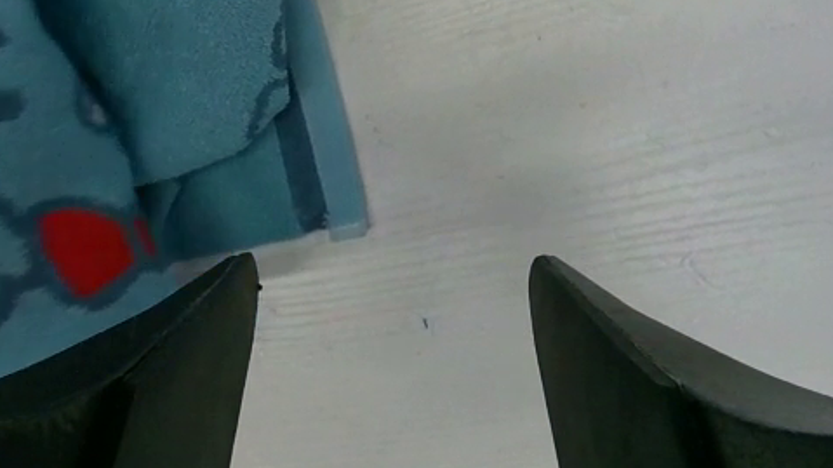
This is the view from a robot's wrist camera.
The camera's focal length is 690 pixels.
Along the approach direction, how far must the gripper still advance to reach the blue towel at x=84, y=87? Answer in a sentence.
Measured along the approach axis, the fingertips are short of the blue towel at x=84, y=87 by 7.6 cm.
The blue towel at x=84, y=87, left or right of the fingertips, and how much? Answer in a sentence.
The lateral move that lines the hand up with the blue towel at x=84, y=87 is 9.5 cm left.
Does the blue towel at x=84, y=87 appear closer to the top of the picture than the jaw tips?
Yes.
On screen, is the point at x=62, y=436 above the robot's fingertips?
No.
